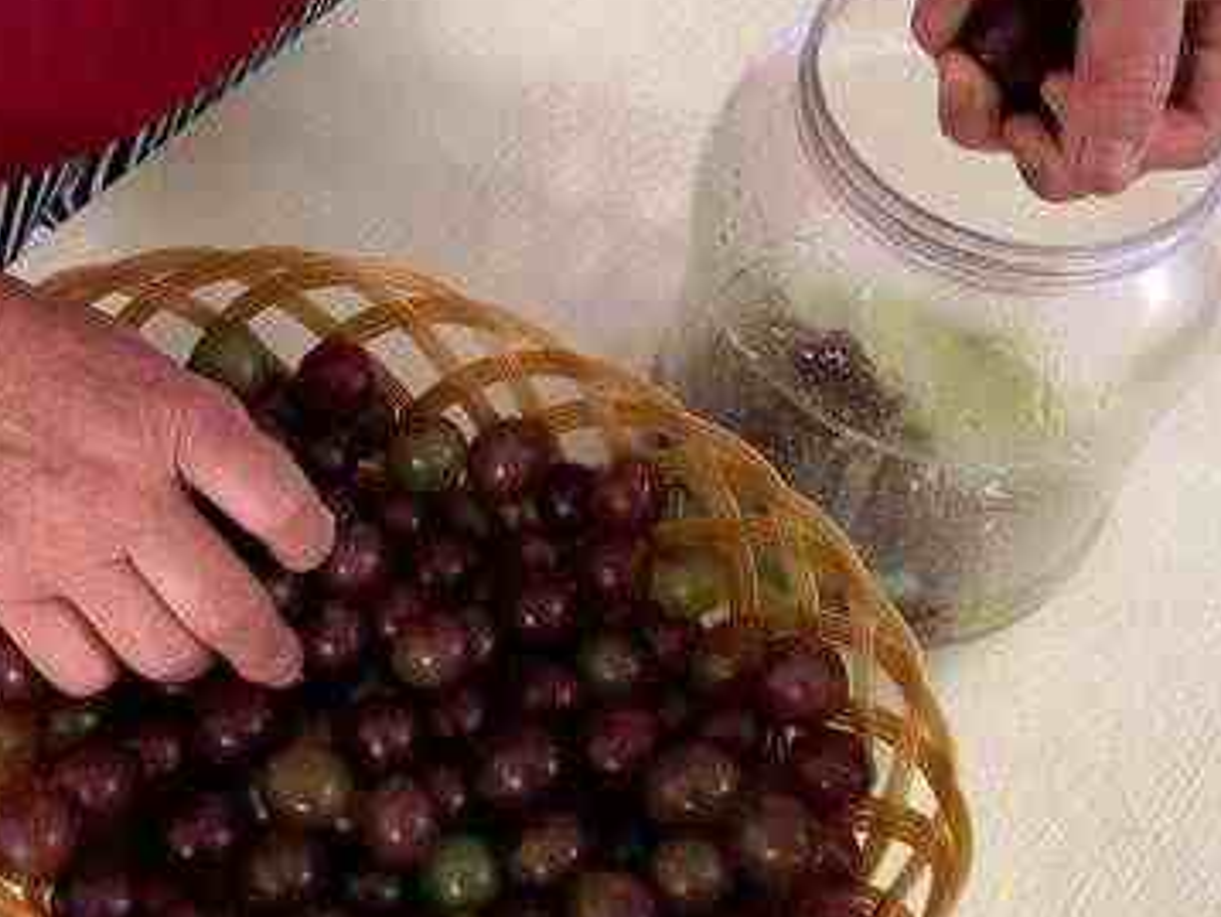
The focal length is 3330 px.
| measured depth of the jar opening (centimetres) | 91 |
| the woven basket depth (centimetres) | 89 |
| true distance the spot at pixel column 1120, row 69 to the jar opening at column 949, row 178 (centimetres) | 7 |
| camera depth of the glass jar at column 932, row 311 (centimetres) | 89 |
| straight-line distance the pile of grape at column 451, row 799 to the woven basket at column 588, row 424 (centimetres) | 12 |
| the spot at pixel column 1120, row 69 z-depth (centimetres) | 86 |
| the spot at pixel column 240, row 175 distance from lens (centimetres) | 99 |
